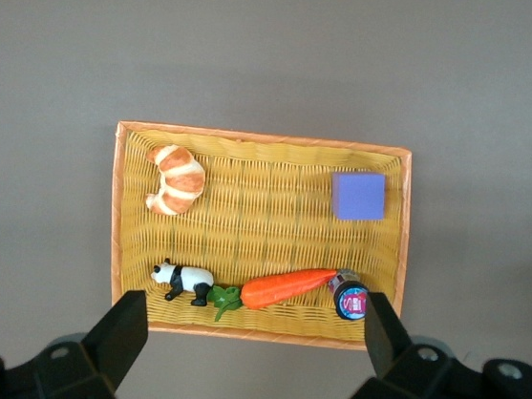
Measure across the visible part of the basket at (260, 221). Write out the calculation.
True size ~ 39.7 cm
Edge pixels: (111, 222), (406, 251)
Size in pixels = sqrt((406 - 111)**2 + (251 - 222)**2) = 296 px
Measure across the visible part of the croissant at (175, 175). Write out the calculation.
True size ~ 9.7 cm
Edge pixels: (174, 215), (176, 145)
Size in pixels = sqrt((176 - 174)**2 + (215 - 145)**2) = 70 px
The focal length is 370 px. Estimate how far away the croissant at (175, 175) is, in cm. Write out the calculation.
Depth = focal length * true size / size in pixels = 370 * 9.7 / 70 = 51.3 cm
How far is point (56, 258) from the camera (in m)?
0.560
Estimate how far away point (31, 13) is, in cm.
53.6
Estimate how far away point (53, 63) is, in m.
0.541
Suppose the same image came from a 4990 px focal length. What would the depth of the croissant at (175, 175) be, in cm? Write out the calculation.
Depth = focal length * true size / size in pixels = 4990 * 9.7 / 70 = 691.5 cm
